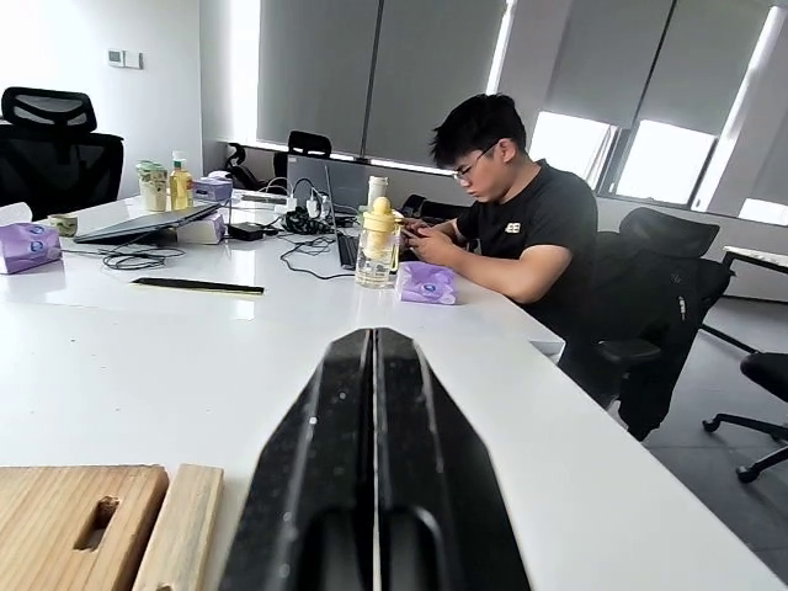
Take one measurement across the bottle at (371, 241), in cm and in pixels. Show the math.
True size ~ 7.6 cm
Edges: (359, 240), (395, 244)
Apparent size = sqrt((395 - 359)**2 + (244 - 240)**2) = 36 px
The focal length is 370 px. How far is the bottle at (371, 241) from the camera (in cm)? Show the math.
Distance from the camera = focal length * true size / apparent size = 370 * 7.6 / 36 = 78.1 cm
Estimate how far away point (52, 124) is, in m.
1.392
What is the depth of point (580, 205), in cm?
91.0
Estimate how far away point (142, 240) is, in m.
0.864
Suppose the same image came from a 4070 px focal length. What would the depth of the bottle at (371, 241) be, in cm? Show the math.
Distance from the camera = focal length * true size / apparent size = 4070 * 7.6 / 36 = 859.2 cm
